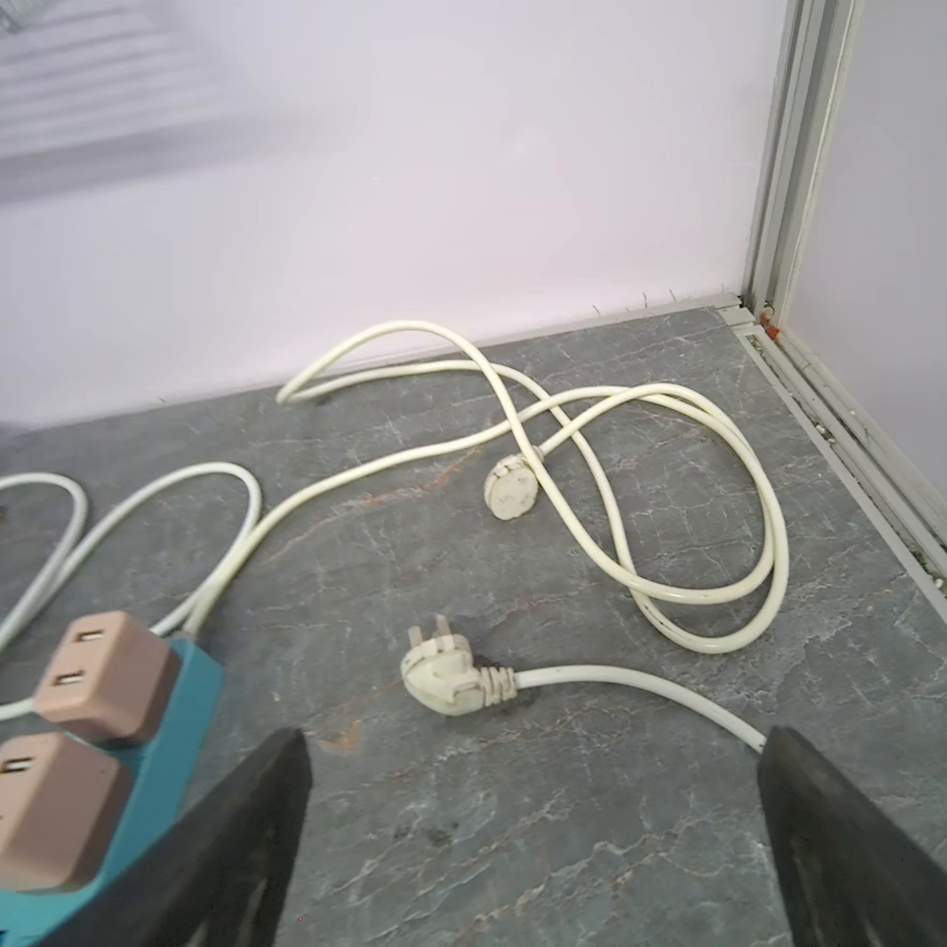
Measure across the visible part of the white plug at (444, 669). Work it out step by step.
Real size ≈ 4.8 cm
Opposite edges: (409, 641), (490, 705)
Apparent size = √((490 - 409)² + (705 - 641)²) = 103 px
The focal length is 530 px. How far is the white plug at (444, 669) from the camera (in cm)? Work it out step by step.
Distance from the camera = focal length · real size / apparent size = 530 · 4.8 / 103 = 24.7 cm
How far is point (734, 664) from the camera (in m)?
0.27
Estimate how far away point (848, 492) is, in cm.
32.9
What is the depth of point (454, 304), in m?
0.49
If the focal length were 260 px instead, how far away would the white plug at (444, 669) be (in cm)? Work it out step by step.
Distance from the camera = focal length · real size / apparent size = 260 · 4.8 / 103 = 12.1 cm
